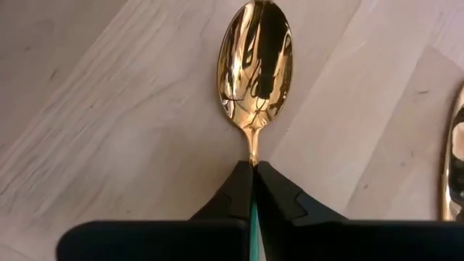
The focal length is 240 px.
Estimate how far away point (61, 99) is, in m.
0.08
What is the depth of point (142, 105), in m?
0.09
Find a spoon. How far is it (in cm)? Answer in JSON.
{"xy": [255, 62], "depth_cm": 8.7}
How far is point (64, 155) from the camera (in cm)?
8.2
